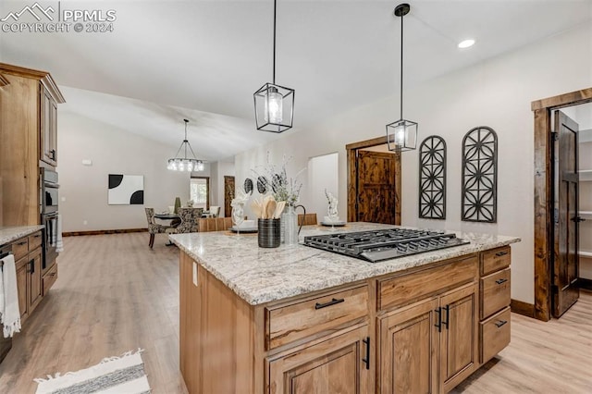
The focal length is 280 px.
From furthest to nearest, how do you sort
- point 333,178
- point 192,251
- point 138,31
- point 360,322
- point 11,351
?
point 333,178
point 138,31
point 11,351
point 192,251
point 360,322

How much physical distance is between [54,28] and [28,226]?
1.95m

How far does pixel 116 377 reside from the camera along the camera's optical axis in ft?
6.28

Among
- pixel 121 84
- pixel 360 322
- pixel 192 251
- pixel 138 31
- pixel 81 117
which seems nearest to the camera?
pixel 360 322

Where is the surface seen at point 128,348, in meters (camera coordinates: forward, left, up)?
(2.29, 1.35, -1.22)

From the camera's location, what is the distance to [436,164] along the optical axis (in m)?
3.49

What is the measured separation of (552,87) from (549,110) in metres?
0.20

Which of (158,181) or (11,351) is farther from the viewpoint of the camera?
(158,181)

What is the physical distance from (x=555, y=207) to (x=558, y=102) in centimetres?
97

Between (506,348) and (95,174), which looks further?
(95,174)

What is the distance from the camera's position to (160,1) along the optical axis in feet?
7.39

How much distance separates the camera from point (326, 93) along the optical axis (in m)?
4.06

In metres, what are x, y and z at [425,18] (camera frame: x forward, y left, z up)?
(2.35, -1.07, 1.48)

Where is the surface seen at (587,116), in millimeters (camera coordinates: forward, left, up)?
(3434, -3518, 964)

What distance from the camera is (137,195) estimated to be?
923 cm

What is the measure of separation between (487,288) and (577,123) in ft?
9.66

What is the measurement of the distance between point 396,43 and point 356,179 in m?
2.38

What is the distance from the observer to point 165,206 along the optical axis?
381 inches

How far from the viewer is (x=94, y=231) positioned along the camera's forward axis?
8.59 m

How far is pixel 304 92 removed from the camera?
13.1 ft

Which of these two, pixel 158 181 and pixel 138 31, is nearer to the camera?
pixel 138 31

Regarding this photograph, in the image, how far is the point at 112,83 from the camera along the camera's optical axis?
3.80 metres

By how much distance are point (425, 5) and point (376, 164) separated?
3.12m
